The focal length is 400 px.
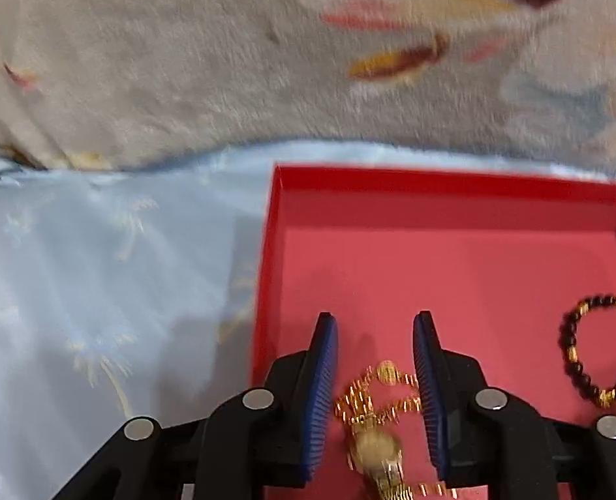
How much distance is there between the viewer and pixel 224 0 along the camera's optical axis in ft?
0.588

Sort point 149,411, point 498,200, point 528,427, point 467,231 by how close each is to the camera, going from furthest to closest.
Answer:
point 467,231
point 498,200
point 149,411
point 528,427

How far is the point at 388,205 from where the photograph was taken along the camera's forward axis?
20.7 centimetres

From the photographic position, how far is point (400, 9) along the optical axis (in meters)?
0.174

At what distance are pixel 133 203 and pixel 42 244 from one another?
0.070m

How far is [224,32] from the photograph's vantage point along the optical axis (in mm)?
196

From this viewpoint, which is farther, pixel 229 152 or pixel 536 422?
pixel 229 152

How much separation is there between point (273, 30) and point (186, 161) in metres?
0.121

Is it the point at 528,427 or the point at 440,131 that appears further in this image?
the point at 440,131

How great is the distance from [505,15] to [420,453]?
0.221 meters

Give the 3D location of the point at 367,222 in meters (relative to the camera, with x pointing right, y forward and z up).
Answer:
(0.033, 0.219, 0.015)

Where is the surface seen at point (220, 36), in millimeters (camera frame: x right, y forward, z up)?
(-53, 199, 117)

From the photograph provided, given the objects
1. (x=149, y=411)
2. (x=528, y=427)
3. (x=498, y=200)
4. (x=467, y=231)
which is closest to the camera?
(x=528, y=427)

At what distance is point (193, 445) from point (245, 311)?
0.131 metres

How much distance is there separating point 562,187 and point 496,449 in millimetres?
178

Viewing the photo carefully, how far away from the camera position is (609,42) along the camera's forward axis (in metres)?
0.159

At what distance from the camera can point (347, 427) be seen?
0.165m

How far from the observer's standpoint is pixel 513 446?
61mm

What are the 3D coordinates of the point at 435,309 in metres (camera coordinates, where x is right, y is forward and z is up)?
(0.065, 0.197, -0.031)

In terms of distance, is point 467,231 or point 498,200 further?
point 467,231

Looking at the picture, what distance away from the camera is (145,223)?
239 mm

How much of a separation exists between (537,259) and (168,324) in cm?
21.1

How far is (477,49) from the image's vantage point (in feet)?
0.617
